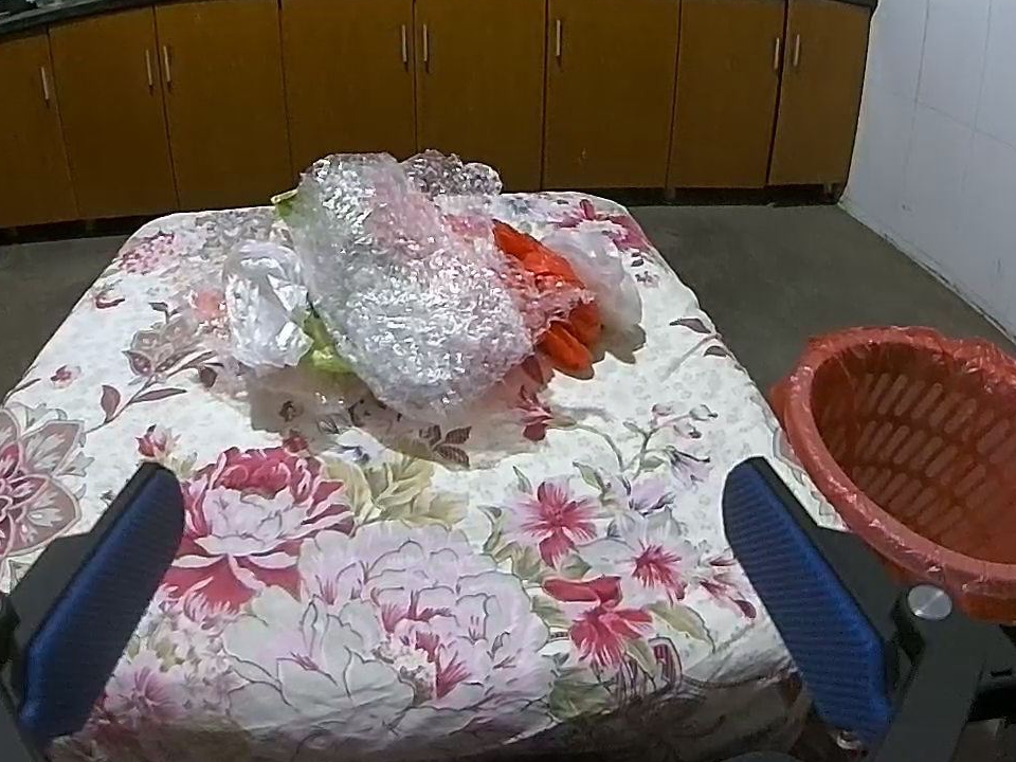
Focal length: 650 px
Input: Which way across the photo must the floral cloth seen at [387, 603] be dragged so that it reaches the red-lined trash basket seen at [940, 450]? Answer right or left.
Output: Right.
Input: Which way across the photo must the bubble wrap seen at [417, 307] be dragged so that it reaches the red-lined trash basket seen at [940, 450]? Answer right or left.
Output: Right.
Input: Is a gripper opening of 64 millimeters wide enough to fit around the bubble wrap seen at [417, 307]?
Output: No.
Input: Imagine the robot picked up the floral cloth seen at [387, 603] and placed it at the red-lined trash basket seen at [940, 450]. Would it have moved the object closer to the camera or farther from the camera?
Output: Farther.
Input: On screen, must the bubble wrap seen at [417, 307] move down or up to reach the floral cloth seen at [387, 603]?
Output: Down.
Input: From the bubble wrap seen at [417, 307], is the red-lined trash basket seen at [940, 450] down or up in the frame?
Output: Down.
